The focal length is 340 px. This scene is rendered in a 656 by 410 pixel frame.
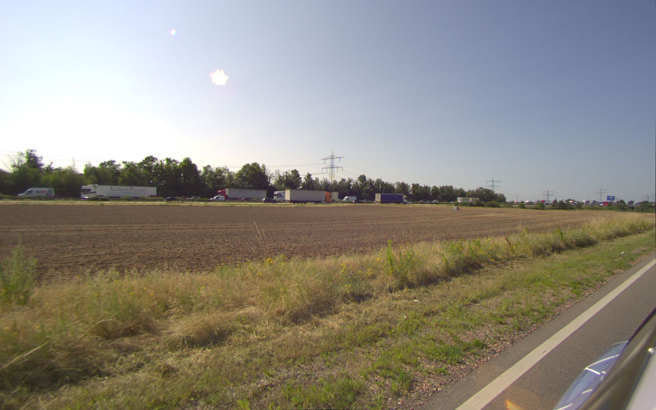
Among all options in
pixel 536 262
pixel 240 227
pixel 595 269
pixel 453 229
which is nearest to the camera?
pixel 595 269

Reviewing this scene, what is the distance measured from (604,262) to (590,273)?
6.68 feet

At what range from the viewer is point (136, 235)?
16.4m

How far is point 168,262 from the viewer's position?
31.4ft

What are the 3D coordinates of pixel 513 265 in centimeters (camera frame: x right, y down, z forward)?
(480, 159, 861)

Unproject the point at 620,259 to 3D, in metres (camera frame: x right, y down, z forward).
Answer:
(8.39, 1.59, 9.57)

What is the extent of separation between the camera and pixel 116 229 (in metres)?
20.6

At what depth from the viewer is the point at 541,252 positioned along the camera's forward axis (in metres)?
10.7

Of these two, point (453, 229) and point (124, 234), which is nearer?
point (124, 234)

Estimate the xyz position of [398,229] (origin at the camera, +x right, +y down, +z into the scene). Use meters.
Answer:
(5.89, 2.14, 26.51)

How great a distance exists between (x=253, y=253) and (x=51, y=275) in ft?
18.7

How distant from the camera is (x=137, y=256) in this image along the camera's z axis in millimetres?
10306

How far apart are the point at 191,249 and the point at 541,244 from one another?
1191 centimetres

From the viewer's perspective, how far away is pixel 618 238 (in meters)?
17.0

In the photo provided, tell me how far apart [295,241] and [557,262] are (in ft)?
34.2

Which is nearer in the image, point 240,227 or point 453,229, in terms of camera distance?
point 240,227

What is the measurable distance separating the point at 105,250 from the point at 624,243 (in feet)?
66.3

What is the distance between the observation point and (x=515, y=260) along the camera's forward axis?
930cm

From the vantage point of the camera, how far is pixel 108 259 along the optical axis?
967 cm

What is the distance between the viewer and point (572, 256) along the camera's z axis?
10.3 meters

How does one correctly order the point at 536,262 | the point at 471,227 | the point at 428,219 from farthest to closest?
1. the point at 428,219
2. the point at 471,227
3. the point at 536,262

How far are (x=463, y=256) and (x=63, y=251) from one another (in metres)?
12.1

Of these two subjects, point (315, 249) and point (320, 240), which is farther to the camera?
point (320, 240)
